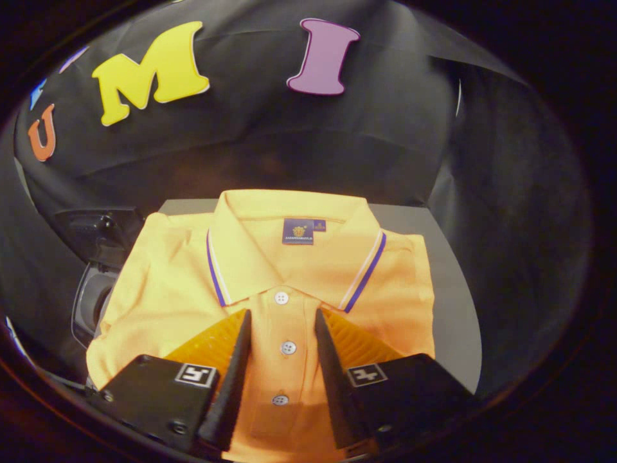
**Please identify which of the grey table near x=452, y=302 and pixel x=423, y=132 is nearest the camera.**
grey table near x=452, y=302

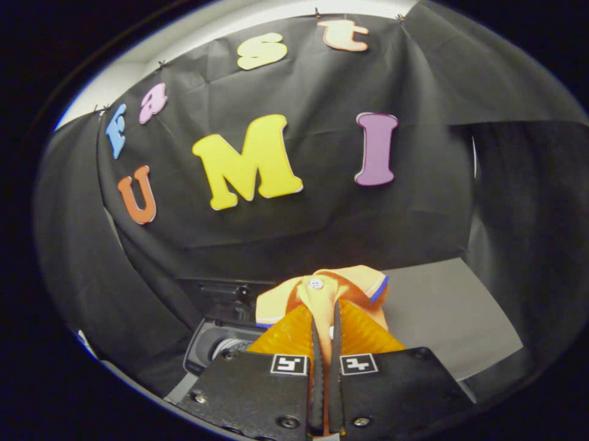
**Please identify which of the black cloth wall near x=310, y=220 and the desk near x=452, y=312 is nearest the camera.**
desk

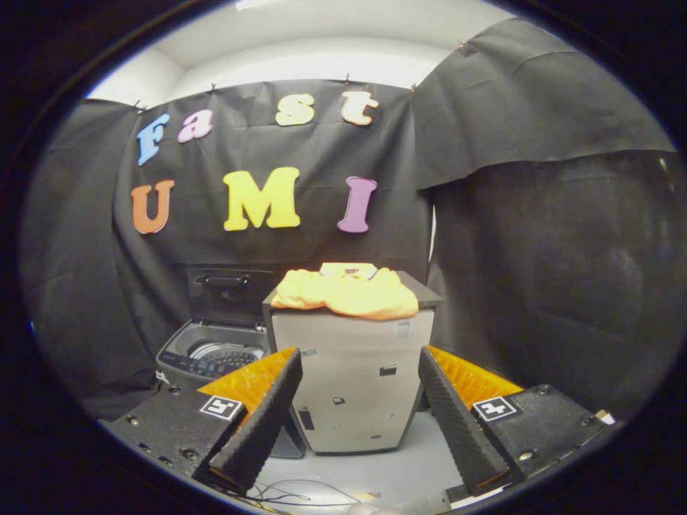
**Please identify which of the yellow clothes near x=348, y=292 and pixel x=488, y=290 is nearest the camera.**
yellow clothes near x=348, y=292

